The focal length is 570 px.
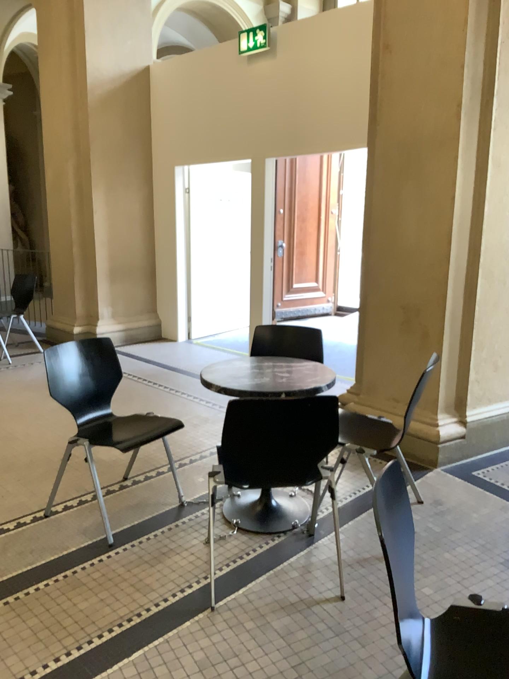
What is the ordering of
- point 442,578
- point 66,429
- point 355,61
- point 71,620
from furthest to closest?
1. point 355,61
2. point 66,429
3. point 442,578
4. point 71,620

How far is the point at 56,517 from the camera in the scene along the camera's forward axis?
2.71 m

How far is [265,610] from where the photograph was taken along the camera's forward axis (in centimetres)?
211

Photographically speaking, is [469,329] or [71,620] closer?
[71,620]

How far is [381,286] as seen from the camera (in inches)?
141

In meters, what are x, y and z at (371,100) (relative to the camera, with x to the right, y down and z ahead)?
(0.70, -1.44, 3.46)

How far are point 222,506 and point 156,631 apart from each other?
81 cm

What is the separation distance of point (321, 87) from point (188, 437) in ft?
10.3

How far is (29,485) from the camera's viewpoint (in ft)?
10.2

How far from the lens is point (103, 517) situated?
8.40ft

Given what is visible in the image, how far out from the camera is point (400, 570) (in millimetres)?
1549

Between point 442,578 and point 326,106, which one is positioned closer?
point 442,578

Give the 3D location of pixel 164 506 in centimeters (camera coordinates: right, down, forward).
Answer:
(-46, 85, 287)

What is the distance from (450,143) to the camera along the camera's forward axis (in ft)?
10.3

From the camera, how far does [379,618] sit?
206cm

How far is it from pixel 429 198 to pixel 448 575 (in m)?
2.01

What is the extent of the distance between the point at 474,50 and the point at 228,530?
9.23 ft

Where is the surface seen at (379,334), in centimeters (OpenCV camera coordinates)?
(79, -2, 365)

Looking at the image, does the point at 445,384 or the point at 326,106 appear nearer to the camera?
the point at 445,384

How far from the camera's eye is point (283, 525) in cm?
269

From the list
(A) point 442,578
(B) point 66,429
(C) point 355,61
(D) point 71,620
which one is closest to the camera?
(D) point 71,620

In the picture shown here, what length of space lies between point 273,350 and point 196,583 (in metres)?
1.37

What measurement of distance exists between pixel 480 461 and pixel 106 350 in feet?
7.42
